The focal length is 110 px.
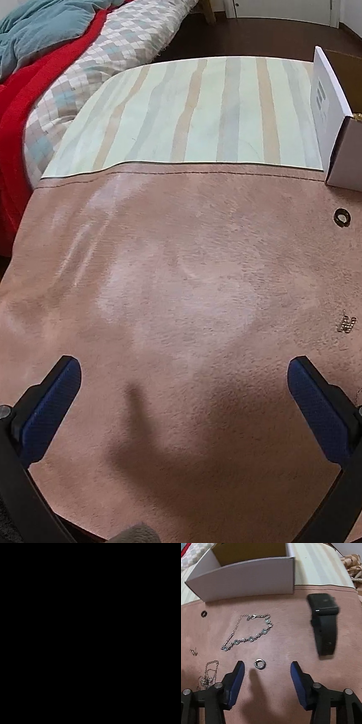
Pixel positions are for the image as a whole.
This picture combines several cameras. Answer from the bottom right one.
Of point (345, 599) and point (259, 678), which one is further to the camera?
point (345, 599)

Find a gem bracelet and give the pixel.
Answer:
(250,629)

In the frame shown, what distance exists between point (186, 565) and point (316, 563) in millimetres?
553

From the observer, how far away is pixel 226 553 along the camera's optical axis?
196 mm

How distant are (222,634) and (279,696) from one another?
12.2 cm

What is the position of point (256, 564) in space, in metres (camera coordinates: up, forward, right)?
(0.087, 0.121, -0.017)

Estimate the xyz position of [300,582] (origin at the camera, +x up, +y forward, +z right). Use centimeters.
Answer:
(9.0, 18.0, 5.2)

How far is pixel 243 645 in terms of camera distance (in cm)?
15.2

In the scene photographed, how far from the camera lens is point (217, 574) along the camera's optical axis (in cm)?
13.2

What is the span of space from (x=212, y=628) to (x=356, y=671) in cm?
23.2

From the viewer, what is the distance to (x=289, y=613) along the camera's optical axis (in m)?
0.161

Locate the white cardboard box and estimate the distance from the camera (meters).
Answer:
[250, 578], 0.145 meters

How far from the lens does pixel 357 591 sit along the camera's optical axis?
0.447 m

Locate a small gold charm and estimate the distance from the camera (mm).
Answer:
(194, 652), 159 mm

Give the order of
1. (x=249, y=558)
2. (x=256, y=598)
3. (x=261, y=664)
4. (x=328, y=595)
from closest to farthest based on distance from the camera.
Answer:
1. (x=328, y=595)
2. (x=261, y=664)
3. (x=256, y=598)
4. (x=249, y=558)

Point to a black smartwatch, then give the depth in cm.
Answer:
(323, 620), 10.3 cm

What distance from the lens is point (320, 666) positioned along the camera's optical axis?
12.8 centimetres

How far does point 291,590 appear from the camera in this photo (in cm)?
16.5

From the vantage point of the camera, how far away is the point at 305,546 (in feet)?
0.741

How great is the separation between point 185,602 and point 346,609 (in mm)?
347

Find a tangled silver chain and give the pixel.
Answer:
(209, 674)

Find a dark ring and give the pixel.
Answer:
[204,614]

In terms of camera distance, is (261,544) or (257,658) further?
(261,544)
